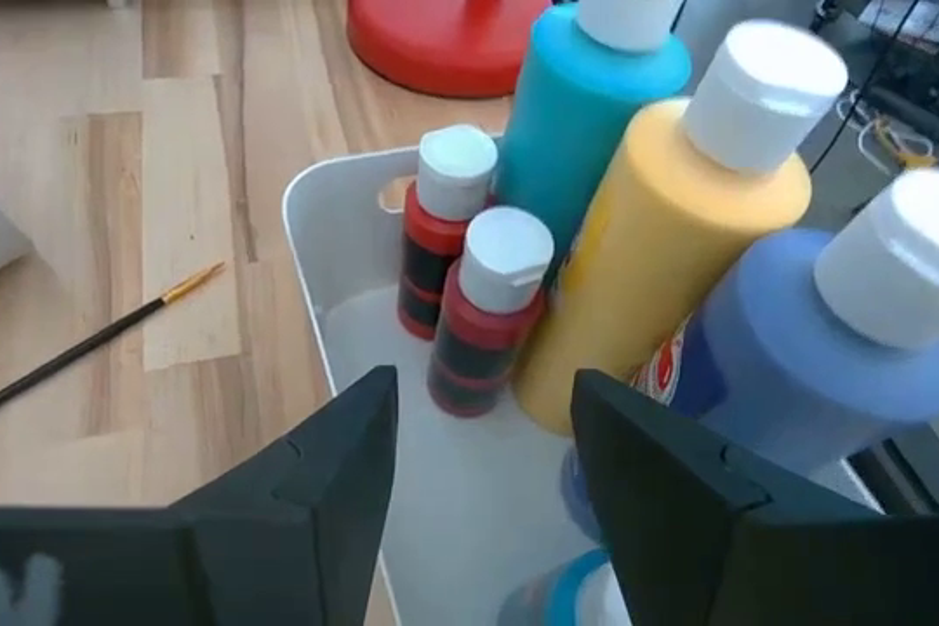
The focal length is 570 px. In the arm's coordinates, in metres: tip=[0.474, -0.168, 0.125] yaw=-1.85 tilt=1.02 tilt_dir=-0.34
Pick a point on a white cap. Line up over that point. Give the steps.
White cap: pixel (908, 268)
Spot straight below the gripper: (433, 574)
Error right in the image ≈ 0.064 m
Error up in the image ≈ 0.011 m
Image right, in the arm's axes = (cos(yaw), sin(yaw)) = (cos(-1.85), sin(-1.85)) = (-0.276, -0.961)
Image up, in the arm's axes = (-sin(yaw), cos(yaw)) = (0.961, -0.276)
Move = error right × image right + error up × image up = 0.064 × (-0.276, -0.961) + 0.011 × (0.961, -0.276) = (-0.007, -0.065) m
Goal = tip + move = (0.474, -0.168) + (-0.007, -0.065) = (0.467, -0.233) m
Length of the move = √((-0.007)² + (-0.065)²) = 0.065 m
Lined up already (within 0.02 m)? 0.065 ≥ 0.02, so no
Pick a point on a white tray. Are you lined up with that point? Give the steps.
White tray: pixel (479, 529)
Spot straight below the gripper: (433, 574)
Error right in the image ≈ 0.018 m
Error up in the image ≈ 0.017 m
Image right, in the arm's axes = (cos(yaw), sin(yaw)) = (cos(-1.85), sin(-1.85)) = (-0.276, -0.961)
Image up, in the arm's axes = (-sin(yaw), cos(yaw)) = (0.961, -0.276)
Move = error right × image right + error up × image up = 0.018 × (-0.276, -0.961) + 0.017 × (0.961, -0.276) = (0.011, -0.022) m
Goal = tip + move = (0.474, -0.168) + (0.011, -0.022) = (0.485, -0.190) m
Length of the move = √(0.011² + (-0.022)²) = 0.025 m
Lined up (within 0.02 m)? 0.025 ≥ 0.02, so no
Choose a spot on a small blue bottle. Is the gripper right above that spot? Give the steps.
Small blue bottle: pixel (607, 61)
Spot straight below the gripper: (433, 574)
Error right in the image ≈ 0.033 m
Error up in the image ≈ 0.099 m
Image right, in the arm's axes = (cos(yaw), sin(yaw)) = (cos(-1.85), sin(-1.85)) = (-0.276, -0.961)
Image up, in the arm's axes = (-sin(yaw), cos(yaw)) = (0.961, -0.276)
Move = error right × image right + error up × image up = 0.033 × (-0.276, -0.961) + 0.099 × (0.961, -0.276) = (0.086, -0.059) m
Goal = tip + move = (0.474, -0.168) + (0.086, -0.059) = (0.560, -0.227) m
Length of the move = √(0.086² + (-0.059)²) = 0.104 m
Lined up (within 0.02 m)? 0.104 ≥ 0.02, so no
